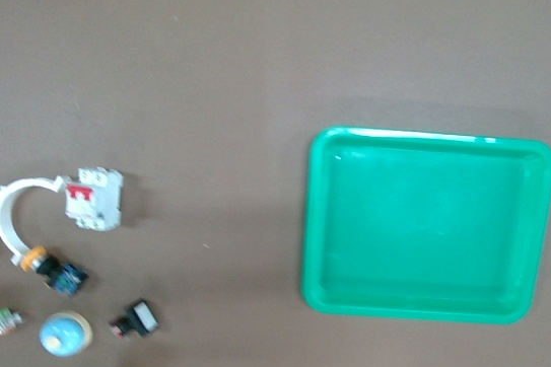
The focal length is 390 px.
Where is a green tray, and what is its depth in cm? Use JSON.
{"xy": [427, 221], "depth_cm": 56.9}
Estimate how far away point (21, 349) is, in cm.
62.0
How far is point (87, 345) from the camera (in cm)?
61.8
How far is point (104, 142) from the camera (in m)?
0.55
